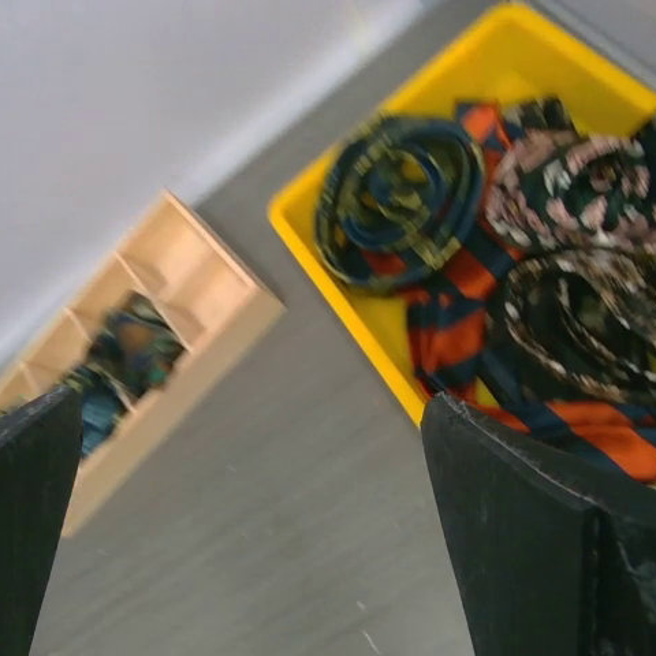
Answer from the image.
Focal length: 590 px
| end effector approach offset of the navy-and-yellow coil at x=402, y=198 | 0.293 m |
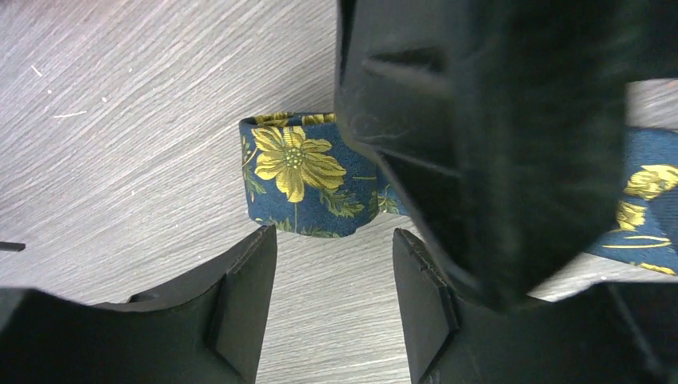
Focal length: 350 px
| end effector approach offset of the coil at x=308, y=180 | 0.020 m |
